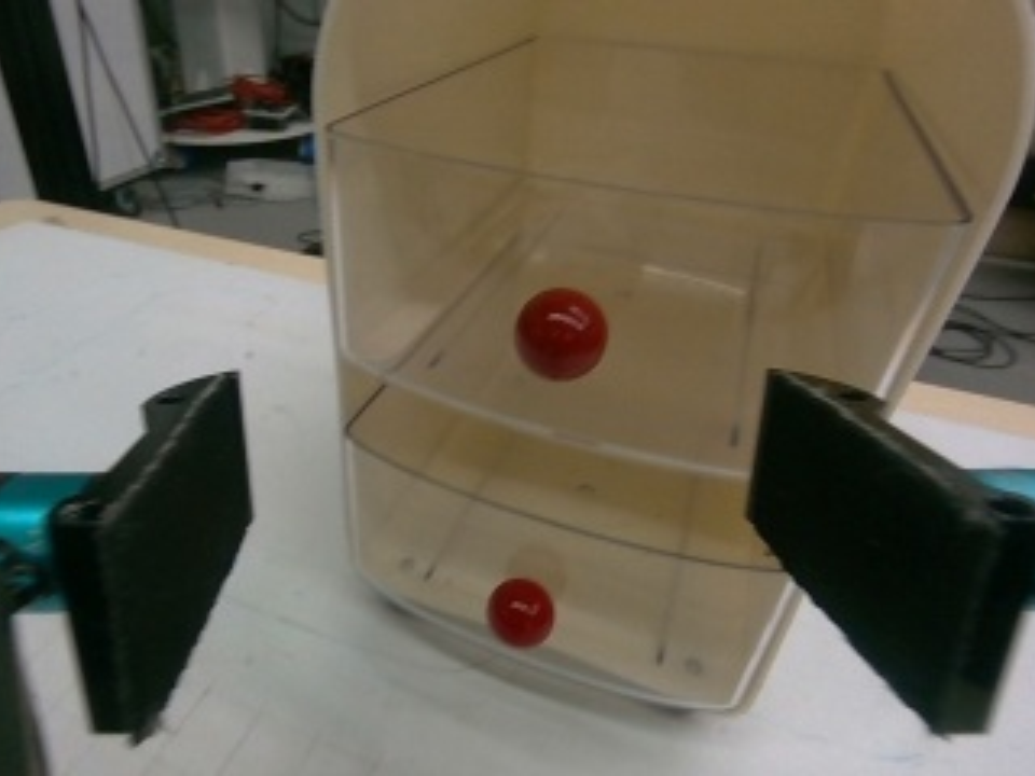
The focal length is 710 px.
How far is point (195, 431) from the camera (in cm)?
8.6
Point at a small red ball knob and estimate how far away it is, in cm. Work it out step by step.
Position in the image: (561, 324)
Opposite edges: (515, 334), (606, 334)
Apparent size = 606 − 515 = 91 px
True size ≈ 1.7 cm
Distance from the camera = focal length × true size / apparent size = 710 × 1.7 / 91 = 13.3 cm
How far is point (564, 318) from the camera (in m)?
0.13
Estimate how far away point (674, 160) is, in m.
0.27
